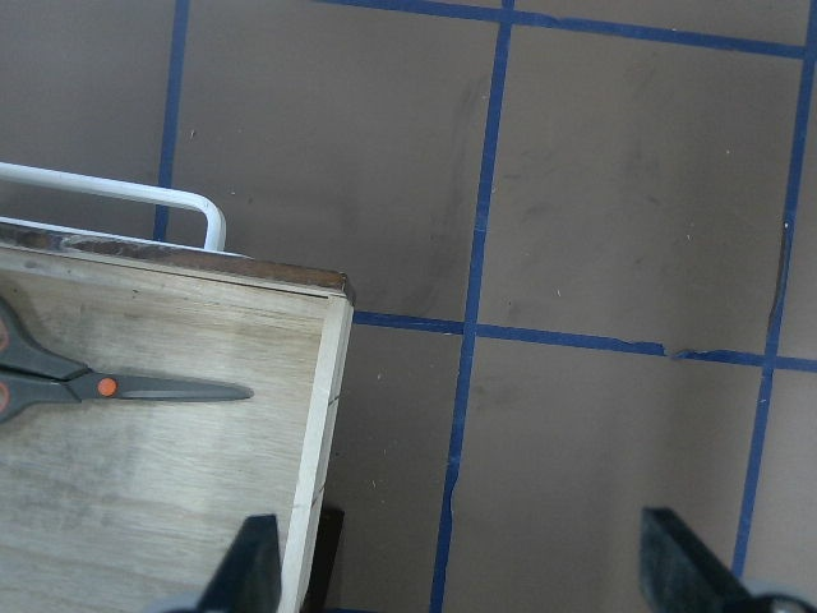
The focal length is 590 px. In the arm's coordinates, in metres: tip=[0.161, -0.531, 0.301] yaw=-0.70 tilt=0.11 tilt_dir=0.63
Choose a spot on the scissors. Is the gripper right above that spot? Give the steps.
Scissors: at (35, 376)
Going straight down, the gripper lands at: (420, 383)
Gap right in the image ≈ -0.224 m
Gap up in the image ≈ 0.024 m
Image right, in the arm's axes = (cos(yaw), sin(yaw)) = (cos(-0.70), sin(-0.70)) = (0.765, -0.644)
Image up, in the arm's axes = (-sin(yaw), cos(yaw)) = (0.644, 0.765)
Move = gap right × image right + gap up × image up = -0.224 × (0.765, -0.644) + 0.024 × (0.644, 0.765) = (-0.156, 0.163) m
Goal = tip + move = (0.161, -0.531) + (-0.156, 0.163) = (0.005, -0.368) m
Length of the move = √((-0.156)² + 0.163²) = 0.226 m
Lined up (within 0.02 m)? 0.226 ≥ 0.02, so no
